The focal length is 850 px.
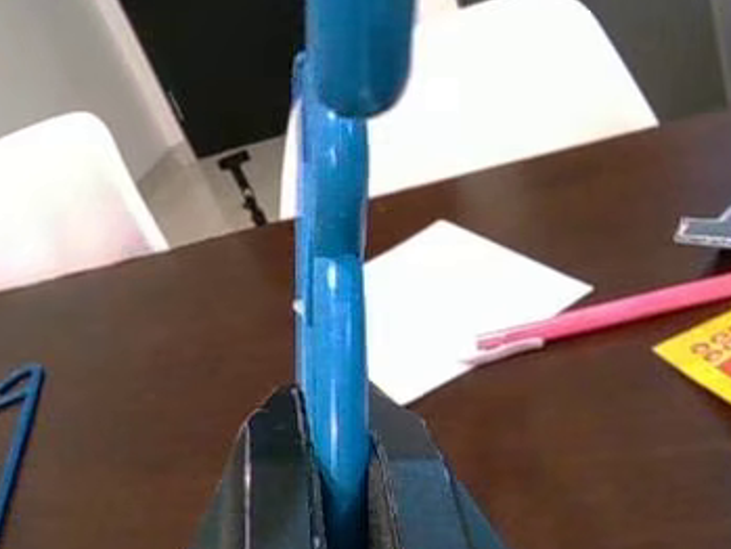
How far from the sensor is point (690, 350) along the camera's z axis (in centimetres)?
34.4

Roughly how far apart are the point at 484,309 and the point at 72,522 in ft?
0.742

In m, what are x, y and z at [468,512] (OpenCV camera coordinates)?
(0.009, 0.022, 0.080)

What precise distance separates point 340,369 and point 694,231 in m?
0.335

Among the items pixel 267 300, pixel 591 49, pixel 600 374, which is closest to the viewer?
pixel 600 374

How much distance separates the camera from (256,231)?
63.1cm

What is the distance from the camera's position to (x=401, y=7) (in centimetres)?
7.5

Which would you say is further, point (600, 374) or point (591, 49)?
point (591, 49)

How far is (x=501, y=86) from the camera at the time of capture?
66.2 cm

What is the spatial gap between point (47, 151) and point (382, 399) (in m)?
0.833

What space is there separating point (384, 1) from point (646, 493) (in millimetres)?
257

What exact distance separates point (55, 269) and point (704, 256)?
0.645 meters

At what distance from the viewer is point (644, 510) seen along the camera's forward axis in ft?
0.946

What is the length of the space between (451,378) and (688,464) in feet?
0.371

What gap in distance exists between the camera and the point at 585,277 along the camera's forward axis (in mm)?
420

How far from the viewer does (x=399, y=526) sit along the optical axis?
76 mm

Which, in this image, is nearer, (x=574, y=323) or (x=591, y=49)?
(x=574, y=323)

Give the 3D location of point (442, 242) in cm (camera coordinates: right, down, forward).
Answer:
(4.3, -1.9, 50.4)

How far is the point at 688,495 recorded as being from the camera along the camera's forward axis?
28.8 cm

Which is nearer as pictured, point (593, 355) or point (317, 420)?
point (317, 420)

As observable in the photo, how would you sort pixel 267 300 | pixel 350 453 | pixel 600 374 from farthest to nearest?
pixel 267 300, pixel 600 374, pixel 350 453

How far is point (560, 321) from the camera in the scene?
0.385m

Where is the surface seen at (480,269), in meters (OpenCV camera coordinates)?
(0.059, -0.003, 0.460)
